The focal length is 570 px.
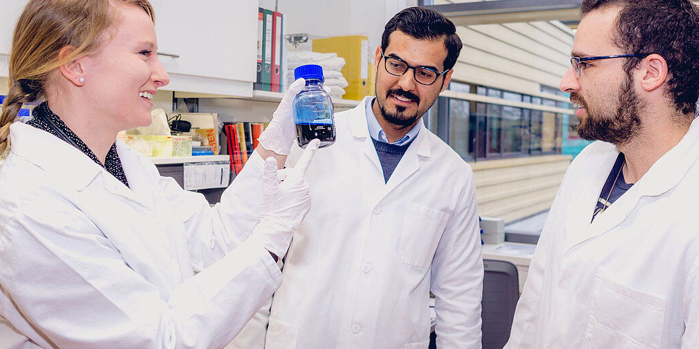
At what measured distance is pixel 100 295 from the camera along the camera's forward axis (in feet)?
3.05

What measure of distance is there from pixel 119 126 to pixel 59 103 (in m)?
0.11

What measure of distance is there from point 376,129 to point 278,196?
54cm

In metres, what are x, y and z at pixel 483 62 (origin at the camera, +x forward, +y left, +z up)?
(3.58, -0.84, 0.71)

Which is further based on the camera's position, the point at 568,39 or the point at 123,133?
the point at 568,39

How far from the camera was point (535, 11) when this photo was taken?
3.23 m

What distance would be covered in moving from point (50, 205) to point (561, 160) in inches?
124

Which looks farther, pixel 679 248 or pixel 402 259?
pixel 402 259

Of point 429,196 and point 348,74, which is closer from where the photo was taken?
point 429,196

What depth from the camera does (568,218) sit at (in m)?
1.36

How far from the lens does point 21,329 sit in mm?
976

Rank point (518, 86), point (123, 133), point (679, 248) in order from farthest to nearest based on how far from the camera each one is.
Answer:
point (518, 86) > point (123, 133) > point (679, 248)

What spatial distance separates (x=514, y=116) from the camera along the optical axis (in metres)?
3.55

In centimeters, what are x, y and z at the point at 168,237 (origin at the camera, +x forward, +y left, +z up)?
(114, 36, -12)

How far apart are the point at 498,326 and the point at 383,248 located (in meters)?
0.93

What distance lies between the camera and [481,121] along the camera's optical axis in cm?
360

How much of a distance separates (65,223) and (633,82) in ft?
3.80

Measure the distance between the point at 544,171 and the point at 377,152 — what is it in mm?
2154

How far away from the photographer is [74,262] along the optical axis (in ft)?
3.00

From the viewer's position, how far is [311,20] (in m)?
3.24

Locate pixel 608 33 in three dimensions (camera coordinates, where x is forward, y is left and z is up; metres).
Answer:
(1.27, -0.58, 0.32)

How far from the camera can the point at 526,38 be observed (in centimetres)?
345

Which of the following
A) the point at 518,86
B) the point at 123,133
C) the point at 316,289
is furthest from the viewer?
the point at 518,86
